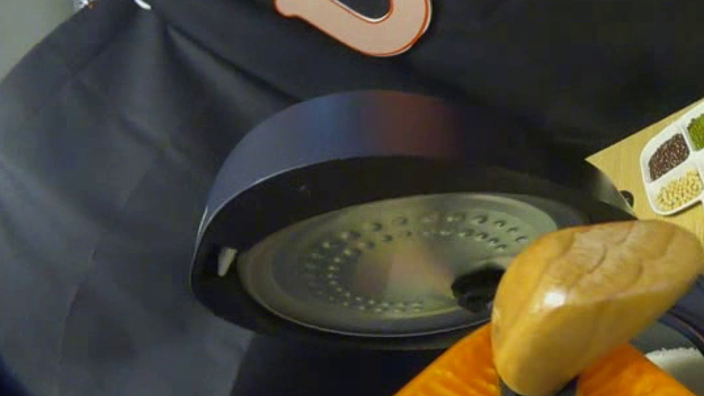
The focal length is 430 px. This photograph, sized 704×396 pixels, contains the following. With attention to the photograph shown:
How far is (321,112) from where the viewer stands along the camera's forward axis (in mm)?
152

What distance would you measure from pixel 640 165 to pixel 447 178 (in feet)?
1.728

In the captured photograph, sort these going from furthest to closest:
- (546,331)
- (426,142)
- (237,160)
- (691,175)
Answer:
(691,175)
(237,160)
(426,142)
(546,331)

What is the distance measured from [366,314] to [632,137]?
0.555 meters

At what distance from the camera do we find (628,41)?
1.458 feet

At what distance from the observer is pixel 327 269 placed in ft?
0.745

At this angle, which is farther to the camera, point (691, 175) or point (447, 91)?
point (447, 91)

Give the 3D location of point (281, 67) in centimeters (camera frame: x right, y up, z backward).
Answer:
(-17.2, 30.6, -88.5)

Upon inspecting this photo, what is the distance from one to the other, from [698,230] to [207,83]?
1021 mm

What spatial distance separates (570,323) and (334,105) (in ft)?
0.373

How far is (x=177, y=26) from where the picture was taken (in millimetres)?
912

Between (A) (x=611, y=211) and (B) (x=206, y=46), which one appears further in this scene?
(B) (x=206, y=46)

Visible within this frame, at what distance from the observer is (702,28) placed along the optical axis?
0.360 meters

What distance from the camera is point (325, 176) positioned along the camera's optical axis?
13.8 cm

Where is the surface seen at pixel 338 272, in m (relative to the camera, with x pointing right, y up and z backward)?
(-0.009, -0.045, -0.230)

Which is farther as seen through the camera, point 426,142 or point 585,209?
point 585,209

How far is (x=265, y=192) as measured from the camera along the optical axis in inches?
5.67

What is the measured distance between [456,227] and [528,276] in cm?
11.9

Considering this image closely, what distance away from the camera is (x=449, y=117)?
0.475 feet

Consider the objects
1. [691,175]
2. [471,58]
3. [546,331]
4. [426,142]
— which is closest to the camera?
[546,331]

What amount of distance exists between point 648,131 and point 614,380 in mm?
607

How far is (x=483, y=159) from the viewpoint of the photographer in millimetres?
134

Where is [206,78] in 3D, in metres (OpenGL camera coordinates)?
(-0.380, 0.296, -0.961)
